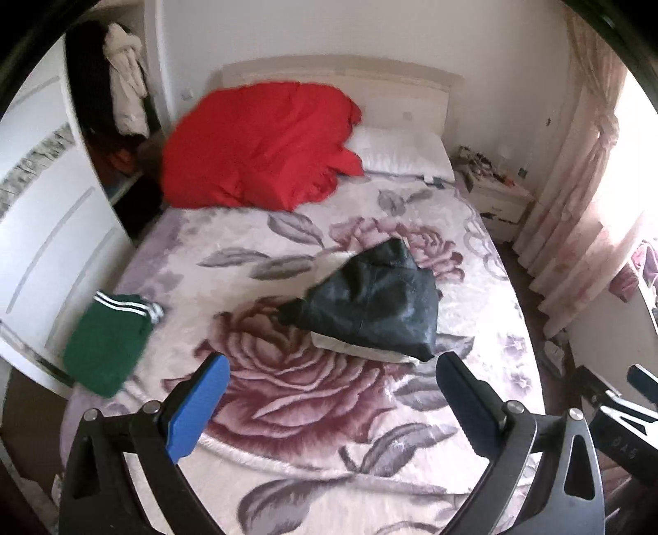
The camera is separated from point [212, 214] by 815 millimetres.
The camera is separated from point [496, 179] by 1126 millimetres.
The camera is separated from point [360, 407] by 427 millimetres.
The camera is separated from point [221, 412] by 401 millimetres.
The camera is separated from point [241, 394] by 432 millimetres.
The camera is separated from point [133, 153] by 1054 millimetres.
